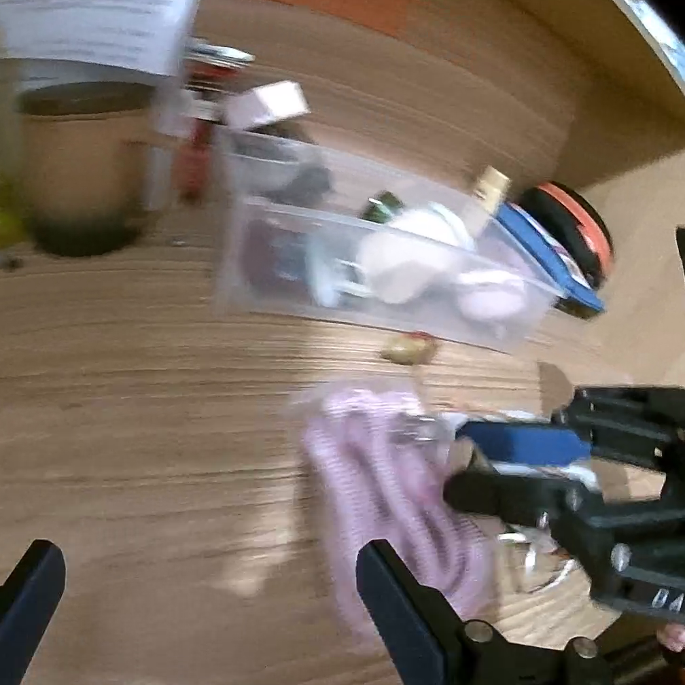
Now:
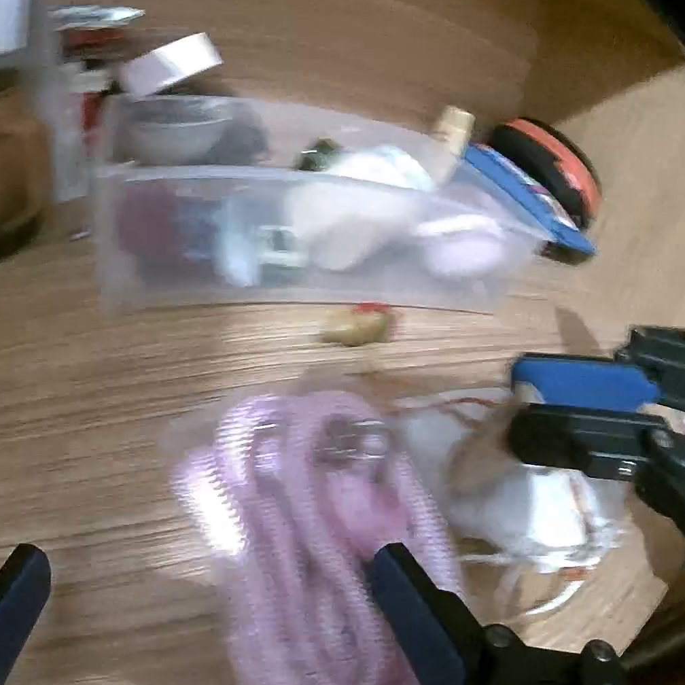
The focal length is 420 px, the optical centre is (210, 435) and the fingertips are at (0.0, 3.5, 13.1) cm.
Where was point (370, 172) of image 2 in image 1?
[425, 227]
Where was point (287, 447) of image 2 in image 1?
[371, 427]
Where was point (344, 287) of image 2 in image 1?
[396, 318]
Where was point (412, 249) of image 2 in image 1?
[450, 293]
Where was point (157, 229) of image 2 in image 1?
[262, 250]
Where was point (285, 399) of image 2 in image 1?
[367, 393]
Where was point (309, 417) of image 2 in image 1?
[384, 407]
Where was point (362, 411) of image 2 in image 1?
[420, 410]
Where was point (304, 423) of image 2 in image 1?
[381, 411]
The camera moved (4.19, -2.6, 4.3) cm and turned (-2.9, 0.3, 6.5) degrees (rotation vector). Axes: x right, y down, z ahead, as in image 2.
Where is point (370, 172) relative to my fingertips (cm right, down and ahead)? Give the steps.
In image 1: (425, 227)
Lens distortion: too large to triangulate
Depth ≈ 18.5 cm
Right of the camera ≈ 8.8 cm
Down from the camera ≈ -14.4 cm
From the fingertips = (right, down, depth) - fingertips = (8.8, -14.4, 18.5) - (0.0, 3.5, 13.1) = (8.8, -17.9, 5.4) cm
Would closing now pinch that exact spot? no
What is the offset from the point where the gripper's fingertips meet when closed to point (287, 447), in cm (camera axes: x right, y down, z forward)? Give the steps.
In image 1: (371, 427)
Lens distortion: too large to triangulate
Depth ≈ 12.9 cm
Right of the camera = (x - centre x) * depth / focal length = (287 - 210) * 12.9 / 420 = 2.4 cm
Down from the camera = (y - centre y) * depth / focal length = (447 - 435) * 12.9 / 420 = 0.4 cm
From the fingertips = (right, down, depth) - fingertips = (2.4, 0.4, 12.9) - (0.0, 3.5, 13.1) = (2.4, -3.1, -0.2) cm
Would closing now pinch that exact spot? no
